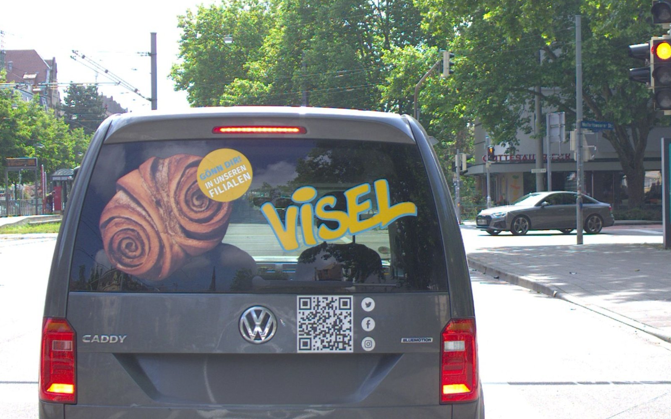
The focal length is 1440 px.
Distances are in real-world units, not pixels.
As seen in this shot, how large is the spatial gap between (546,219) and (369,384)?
4170 cm

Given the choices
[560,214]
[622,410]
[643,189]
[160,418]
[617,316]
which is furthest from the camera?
[643,189]

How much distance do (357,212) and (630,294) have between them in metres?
15.3

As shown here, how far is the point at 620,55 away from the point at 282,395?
202ft

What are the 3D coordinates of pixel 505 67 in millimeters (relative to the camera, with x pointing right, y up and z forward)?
(8357, 6934, 70780)

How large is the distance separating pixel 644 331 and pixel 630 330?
15 cm

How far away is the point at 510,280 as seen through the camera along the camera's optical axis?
2526cm

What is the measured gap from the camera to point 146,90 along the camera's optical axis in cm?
5804

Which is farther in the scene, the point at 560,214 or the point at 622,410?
the point at 560,214

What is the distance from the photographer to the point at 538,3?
42703 millimetres

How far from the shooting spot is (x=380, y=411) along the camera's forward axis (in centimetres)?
503

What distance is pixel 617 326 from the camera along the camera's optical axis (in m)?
16.0

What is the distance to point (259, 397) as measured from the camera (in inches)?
198

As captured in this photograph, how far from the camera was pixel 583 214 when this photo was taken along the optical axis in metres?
46.6

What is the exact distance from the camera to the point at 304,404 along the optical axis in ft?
16.7

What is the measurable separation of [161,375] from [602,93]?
71399 millimetres

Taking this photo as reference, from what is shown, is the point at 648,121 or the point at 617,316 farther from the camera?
the point at 648,121

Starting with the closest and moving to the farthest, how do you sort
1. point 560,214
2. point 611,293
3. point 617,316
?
point 617,316, point 611,293, point 560,214

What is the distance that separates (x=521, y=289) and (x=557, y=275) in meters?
1.69

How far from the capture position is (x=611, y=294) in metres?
20.0

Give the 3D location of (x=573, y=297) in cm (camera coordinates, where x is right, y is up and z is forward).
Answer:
(330, -122, 1998)

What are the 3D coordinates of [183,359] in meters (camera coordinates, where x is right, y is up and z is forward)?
(-0.53, -0.52, 4.99)

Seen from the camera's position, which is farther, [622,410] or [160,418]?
[622,410]
